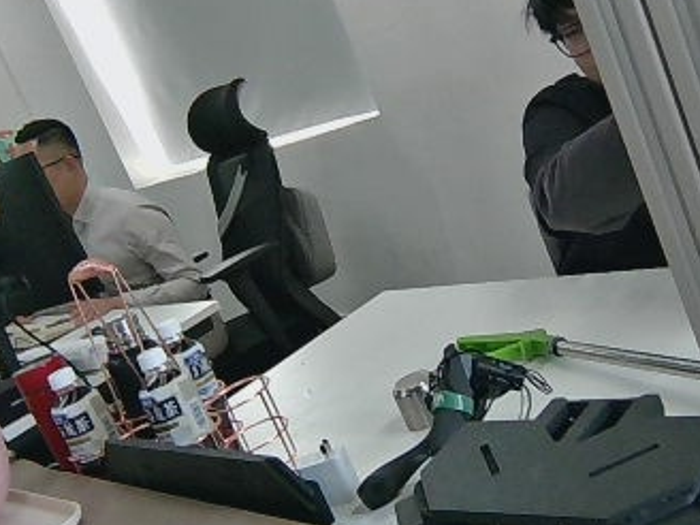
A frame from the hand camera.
Question: Along the optical axis, what's the offset from pixel x=630, y=331 to pixel x=415, y=361 in m?
Answer: 0.23 m

Question: Looking at this photo, is pixel x=417, y=299 or pixel x=92, y=410 farther from where the picture was taken?
Answer: Pixel x=417, y=299

Question: Let me know the depth of pixel x=404, y=440. Measure in m.
Answer: 1.17 m

